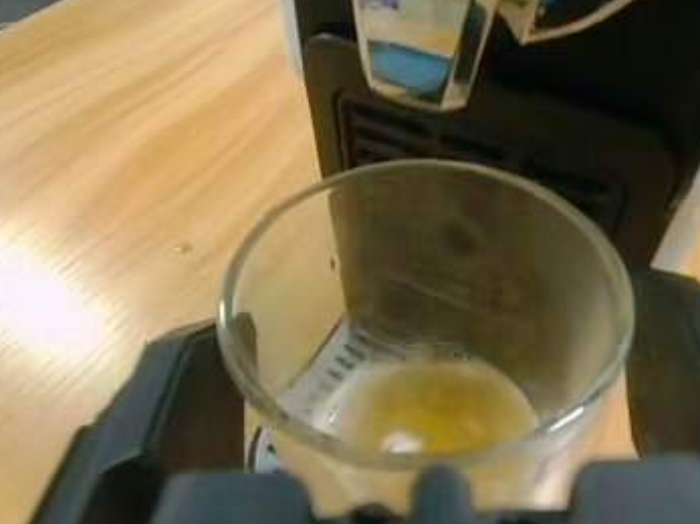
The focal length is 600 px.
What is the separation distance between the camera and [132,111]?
350 mm

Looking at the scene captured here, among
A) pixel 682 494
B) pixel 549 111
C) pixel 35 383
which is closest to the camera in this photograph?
pixel 682 494

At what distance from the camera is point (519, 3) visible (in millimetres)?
102

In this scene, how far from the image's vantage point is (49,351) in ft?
0.77

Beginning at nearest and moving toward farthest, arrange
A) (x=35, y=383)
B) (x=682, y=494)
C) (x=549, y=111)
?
(x=682, y=494)
(x=549, y=111)
(x=35, y=383)

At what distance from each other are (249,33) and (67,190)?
0.551ft

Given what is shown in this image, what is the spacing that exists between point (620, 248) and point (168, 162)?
245mm

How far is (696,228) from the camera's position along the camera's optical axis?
0.13 meters

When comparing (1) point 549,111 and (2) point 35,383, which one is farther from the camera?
(2) point 35,383

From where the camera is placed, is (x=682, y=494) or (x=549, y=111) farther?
(x=549, y=111)

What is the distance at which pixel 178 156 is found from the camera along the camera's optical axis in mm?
321

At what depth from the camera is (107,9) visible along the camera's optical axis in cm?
43.4

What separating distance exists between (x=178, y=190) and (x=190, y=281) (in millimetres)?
61

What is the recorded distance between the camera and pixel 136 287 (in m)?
0.26

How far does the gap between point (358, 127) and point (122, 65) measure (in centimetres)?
28.4

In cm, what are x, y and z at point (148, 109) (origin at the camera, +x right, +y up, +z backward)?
(-10.7, 8.0, -35.2)

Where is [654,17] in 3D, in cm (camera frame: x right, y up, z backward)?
(5.0, 4.0, -10.1)

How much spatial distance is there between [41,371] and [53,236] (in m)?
0.07

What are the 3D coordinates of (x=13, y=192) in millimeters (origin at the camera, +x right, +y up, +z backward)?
(-154, 30, -304)

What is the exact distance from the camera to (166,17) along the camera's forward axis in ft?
1.40

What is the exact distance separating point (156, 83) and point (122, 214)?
4.35 inches

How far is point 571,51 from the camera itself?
111 mm
